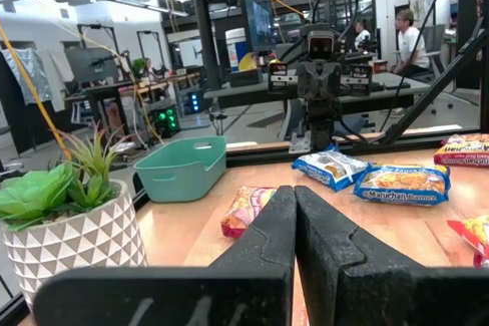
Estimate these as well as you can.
**Measure the potted green plant @ <62, 209> to the blue-and-white plastic Maruchan noodle packet @ <406, 185>, straight line.**
17.4 in.

**Can u tell how long the blue-and-white plastic Maruchan noodle packet @ <406, 185> is**
5.4 in.

